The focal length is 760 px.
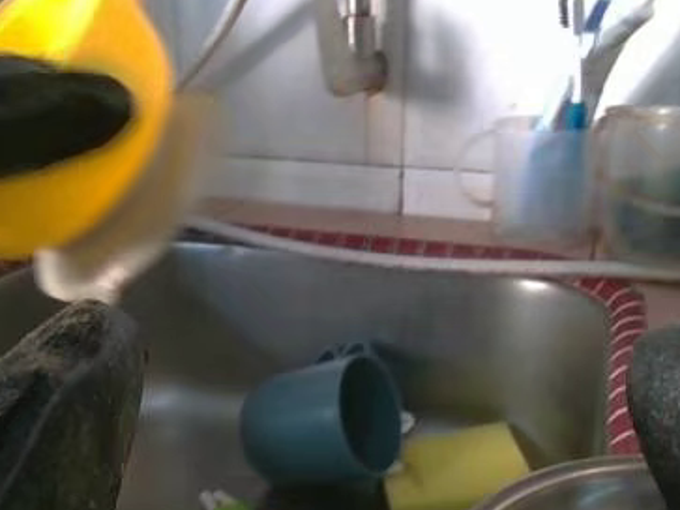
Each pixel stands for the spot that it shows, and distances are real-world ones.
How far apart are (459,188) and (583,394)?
203 millimetres

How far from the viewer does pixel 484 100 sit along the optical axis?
0.558 meters

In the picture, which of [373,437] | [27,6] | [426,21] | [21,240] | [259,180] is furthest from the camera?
[259,180]

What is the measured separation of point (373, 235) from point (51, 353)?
0.478m

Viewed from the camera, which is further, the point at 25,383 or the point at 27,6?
the point at 27,6

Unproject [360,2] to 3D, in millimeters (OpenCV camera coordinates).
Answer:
(15, -175, 539)

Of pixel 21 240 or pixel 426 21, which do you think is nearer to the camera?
pixel 21 240

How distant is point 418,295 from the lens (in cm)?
51.7

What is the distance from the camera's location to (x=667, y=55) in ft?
1.677

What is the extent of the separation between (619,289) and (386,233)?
0.175 metres

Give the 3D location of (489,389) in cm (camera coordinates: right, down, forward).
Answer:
(10.4, 9.3, 51.9)

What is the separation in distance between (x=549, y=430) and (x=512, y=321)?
2.92 inches

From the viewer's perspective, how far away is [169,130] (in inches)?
9.91

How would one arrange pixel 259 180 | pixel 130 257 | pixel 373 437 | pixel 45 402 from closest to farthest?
1. pixel 45 402
2. pixel 130 257
3. pixel 373 437
4. pixel 259 180

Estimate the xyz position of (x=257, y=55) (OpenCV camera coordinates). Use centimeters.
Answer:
(-6.5, -15.7, 60.6)

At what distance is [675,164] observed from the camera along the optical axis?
418 millimetres

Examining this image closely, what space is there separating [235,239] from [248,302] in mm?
49

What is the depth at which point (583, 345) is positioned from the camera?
1.474ft

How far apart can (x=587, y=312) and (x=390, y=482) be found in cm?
16.5

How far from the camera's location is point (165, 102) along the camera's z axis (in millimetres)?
252

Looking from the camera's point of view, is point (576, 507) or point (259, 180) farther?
point (259, 180)

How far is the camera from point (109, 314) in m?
0.094

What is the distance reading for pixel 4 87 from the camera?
204 mm
